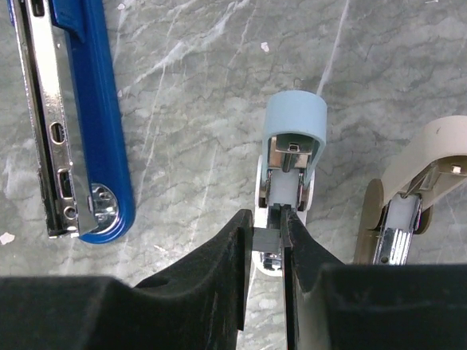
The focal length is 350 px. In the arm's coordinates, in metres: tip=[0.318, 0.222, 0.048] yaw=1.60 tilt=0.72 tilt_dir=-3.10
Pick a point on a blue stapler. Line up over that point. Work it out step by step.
Blue stapler: pixel (56, 15)
Where the gripper would land: (269, 208)
Gap right in the image ≈ -0.090 m
Gap up in the image ≈ 0.089 m
Image right, in the arm's axes = (cos(yaw), sin(yaw)) = (cos(1.60), sin(1.60)) = (-0.029, 1.000)
Image up, in the arm's axes = (-sin(yaw), cos(yaw)) = (-1.000, -0.029)
Move = gap right × image right + gap up × image up = -0.090 × (-0.029, 1.000) + 0.089 × (-1.000, -0.029) = (-0.086, -0.093) m
Target = tip + move = (0.318, 0.222) + (-0.086, -0.093) = (0.232, 0.129) m
Length of the move = √((-0.086)² + (-0.093)²) = 0.127 m
Lined up already (within 0.02 m)? 0.127 ≥ 0.02, so no
